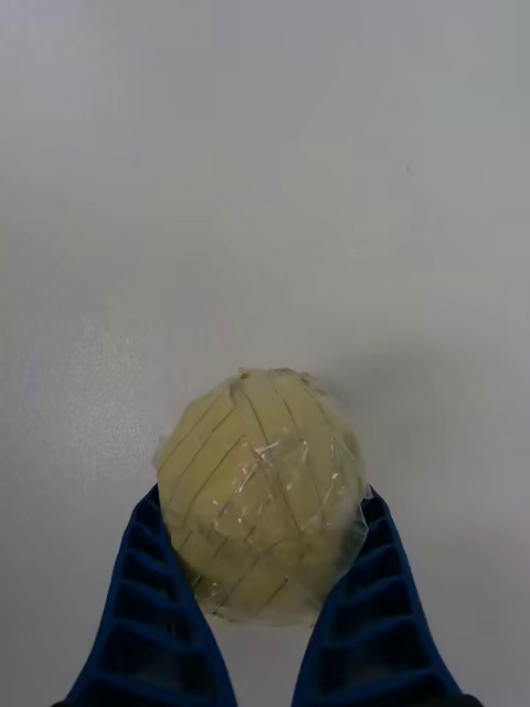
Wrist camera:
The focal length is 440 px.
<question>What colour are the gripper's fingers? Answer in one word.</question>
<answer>Blue</answer>
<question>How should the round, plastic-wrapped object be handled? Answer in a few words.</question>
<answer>Gently, without tearing the wrapping</answer>
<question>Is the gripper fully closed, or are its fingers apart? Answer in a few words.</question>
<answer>Fingers apart, around an object</answer>
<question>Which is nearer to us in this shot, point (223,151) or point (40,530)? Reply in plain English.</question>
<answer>Between point (223,151) and point (40,530), the lens is nearest to point (40,530).</answer>
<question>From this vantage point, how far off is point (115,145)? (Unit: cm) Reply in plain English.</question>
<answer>The camera sees point (115,145) at a depth of 17.2 cm.</answer>
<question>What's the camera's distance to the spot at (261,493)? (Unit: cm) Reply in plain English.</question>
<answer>The range from the camera to the spot at (261,493) is 9.4 cm.</answer>
